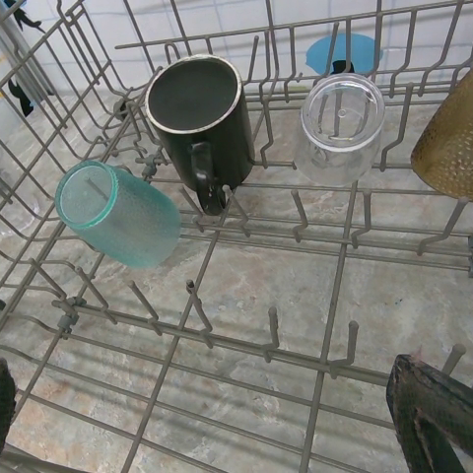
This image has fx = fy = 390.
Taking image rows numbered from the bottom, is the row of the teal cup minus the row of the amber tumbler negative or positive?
Negative.
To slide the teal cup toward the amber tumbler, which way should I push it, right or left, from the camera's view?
Right.
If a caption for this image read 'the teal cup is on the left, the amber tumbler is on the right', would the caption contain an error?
No.
